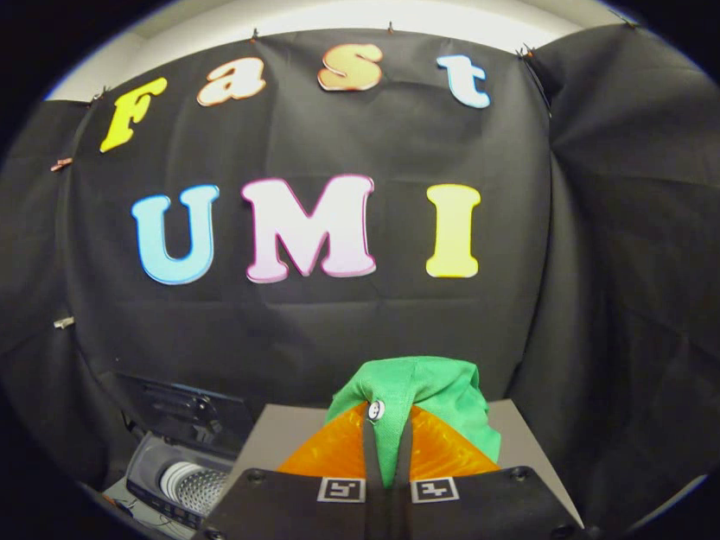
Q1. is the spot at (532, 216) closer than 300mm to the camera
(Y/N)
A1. N

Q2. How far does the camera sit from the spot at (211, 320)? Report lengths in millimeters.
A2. Approximately 768mm

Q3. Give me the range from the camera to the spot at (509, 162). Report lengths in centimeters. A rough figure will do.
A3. Approximately 72cm

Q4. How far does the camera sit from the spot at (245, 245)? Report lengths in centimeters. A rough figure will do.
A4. Approximately 75cm

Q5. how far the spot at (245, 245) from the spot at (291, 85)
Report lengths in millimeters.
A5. Approximately 588mm

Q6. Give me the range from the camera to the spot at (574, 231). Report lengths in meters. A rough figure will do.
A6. Approximately 0.62m

